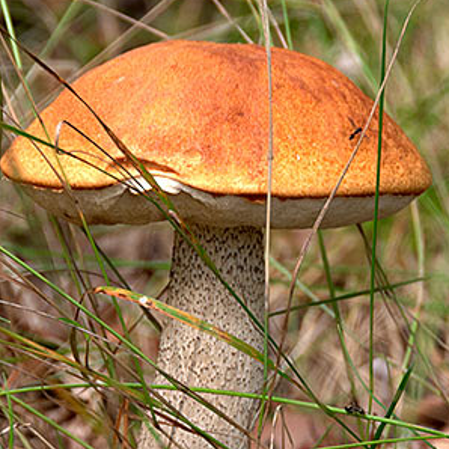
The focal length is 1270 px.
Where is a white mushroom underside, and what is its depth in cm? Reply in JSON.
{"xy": [210, 205], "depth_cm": 32.9}
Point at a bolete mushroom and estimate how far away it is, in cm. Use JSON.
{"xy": [223, 226], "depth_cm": 36.3}
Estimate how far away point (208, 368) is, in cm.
38.0
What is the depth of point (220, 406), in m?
0.38
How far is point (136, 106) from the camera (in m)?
0.33
